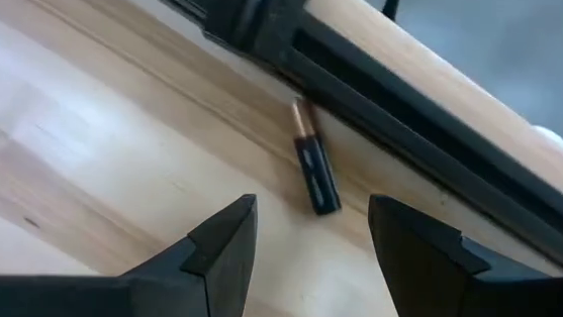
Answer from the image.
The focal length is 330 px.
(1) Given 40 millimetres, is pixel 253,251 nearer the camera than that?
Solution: No
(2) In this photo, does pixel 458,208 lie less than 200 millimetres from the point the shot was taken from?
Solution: Yes
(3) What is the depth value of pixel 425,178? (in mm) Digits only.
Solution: 131
